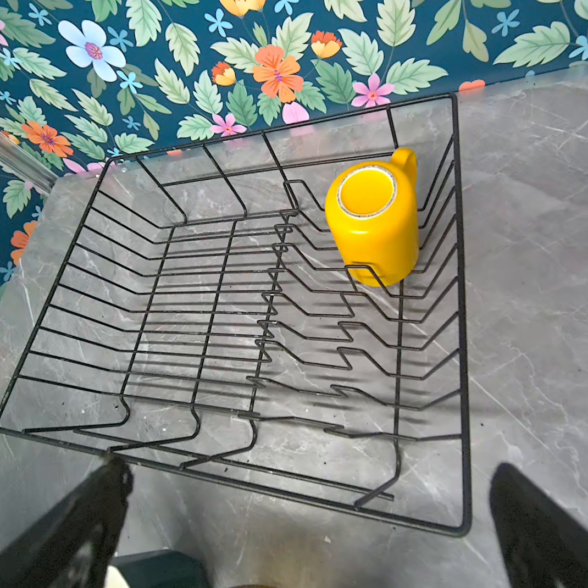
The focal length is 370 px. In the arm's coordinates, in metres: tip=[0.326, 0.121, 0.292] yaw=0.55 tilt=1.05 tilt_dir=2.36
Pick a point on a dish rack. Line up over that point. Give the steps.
Dish rack: pixel (214, 356)
Spot straight below the gripper: (424, 495)
Gap right in the picture ≈ -0.219 m
Gap up in the picture ≈ 0.138 m
Picture right, in the arm's axes = (cos(yaw), sin(yaw)) = (cos(0.55), sin(0.55)) = (0.853, 0.523)
Picture up, in the arm's axes = (-sin(yaw), cos(yaw)) = (-0.523, 0.853)
Move = gap right * picture right + gap up * picture up = -0.219 * (0.853, 0.523) + 0.138 * (-0.523, 0.853) = (-0.259, 0.003) m
Goal = tip + move = (0.326, 0.121) + (-0.259, 0.003) = (0.067, 0.124) m
Length of the move = sqrt((-0.259)^2 + 0.003^2) = 0.259 m
Lined up already (within 0.02 m)? 0.259 >= 0.02, so no
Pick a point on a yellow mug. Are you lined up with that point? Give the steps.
Yellow mug: pixel (371, 198)
Spot straight below the gripper: (424, 495)
Gap right in the picture ≈ 0.007 m, ignoring height (the point only appears left of the landing spot because of the viewpoint)
Gap up in the picture ≈ 0.202 m
Picture right, in the arm's axes = (cos(yaw), sin(yaw)) = (cos(0.55), sin(0.55)) = (0.853, 0.523)
Picture up, in the arm's axes = (-sin(yaw), cos(yaw)) = (-0.523, 0.853)
Move = gap right * picture right + gap up * picture up = 0.007 * (0.853, 0.523) + 0.202 * (-0.523, 0.853) = (-0.100, 0.176) m
Goal = tip + move = (0.326, 0.121) + (-0.100, 0.176) = (0.226, 0.297) m
Length of the move = sqrt((-0.100)^2 + 0.176^2) = 0.202 m
Lined up (within 0.02 m)? 0.202 >= 0.02, so no
